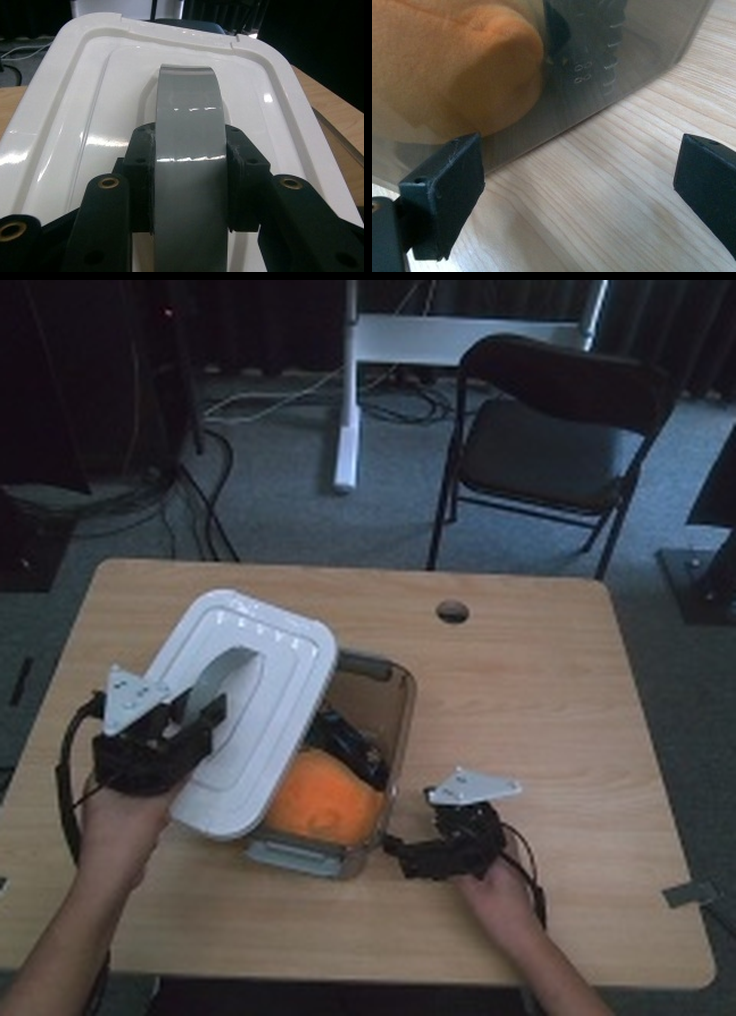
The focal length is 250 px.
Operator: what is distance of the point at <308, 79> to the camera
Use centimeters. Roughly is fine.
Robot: Maybe 63 centimetres.
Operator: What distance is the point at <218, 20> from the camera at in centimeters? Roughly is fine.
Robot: I'd estimate 210 centimetres.
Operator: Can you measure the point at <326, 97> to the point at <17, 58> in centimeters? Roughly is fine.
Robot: Around 185 centimetres, point to point.
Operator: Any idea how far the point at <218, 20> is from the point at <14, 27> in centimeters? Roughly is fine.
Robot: 160 centimetres
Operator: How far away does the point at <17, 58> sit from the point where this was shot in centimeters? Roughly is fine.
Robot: Depth: 161 centimetres.
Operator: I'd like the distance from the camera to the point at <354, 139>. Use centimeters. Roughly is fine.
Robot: Approximately 47 centimetres.
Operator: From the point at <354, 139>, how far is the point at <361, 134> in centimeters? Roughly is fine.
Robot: My estimate is 3 centimetres.
